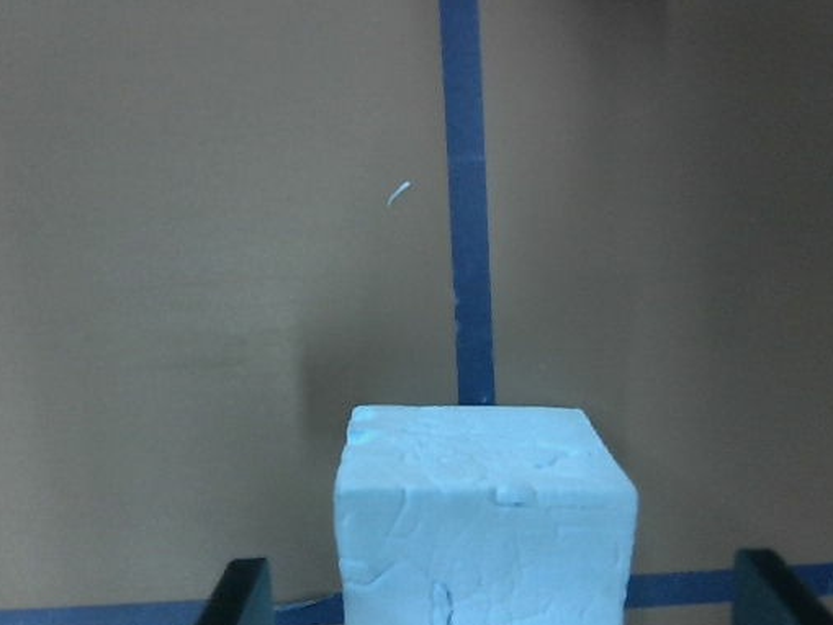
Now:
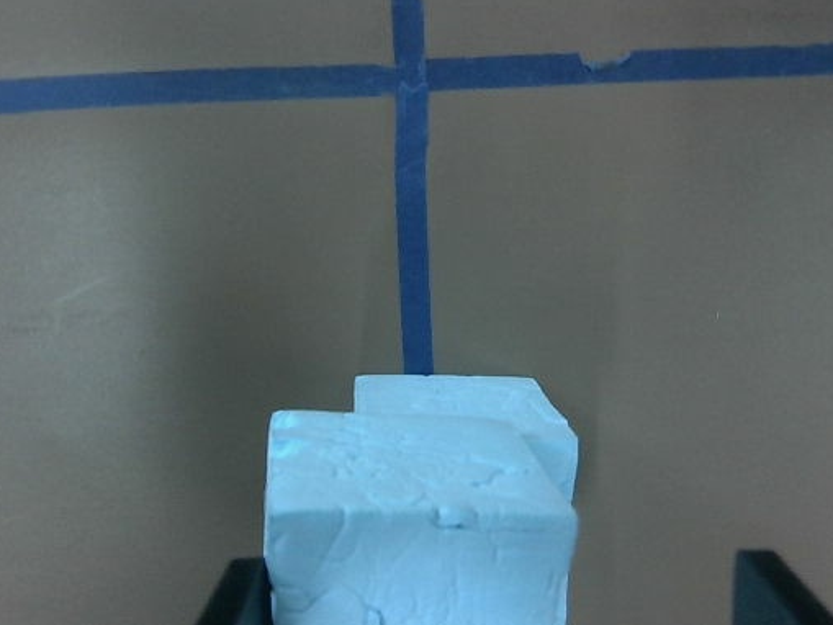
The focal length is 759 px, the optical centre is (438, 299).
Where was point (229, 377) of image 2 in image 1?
out of view
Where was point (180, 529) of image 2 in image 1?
out of view
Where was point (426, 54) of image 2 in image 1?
out of view
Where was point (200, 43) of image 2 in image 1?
out of view
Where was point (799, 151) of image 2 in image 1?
out of view
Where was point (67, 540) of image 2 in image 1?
out of view
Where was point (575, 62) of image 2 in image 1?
out of view
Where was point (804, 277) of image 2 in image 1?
out of view
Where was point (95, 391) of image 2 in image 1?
out of view
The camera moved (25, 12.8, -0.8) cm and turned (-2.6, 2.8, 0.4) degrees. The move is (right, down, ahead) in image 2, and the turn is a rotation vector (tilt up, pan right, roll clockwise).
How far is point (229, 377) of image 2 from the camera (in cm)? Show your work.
Match in image 1: out of view, so can't triangulate
Depth ≈ 25.2 cm
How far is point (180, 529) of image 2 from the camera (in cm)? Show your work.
Match in image 1: out of view, so can't triangulate
Depth ≈ 26.1 cm
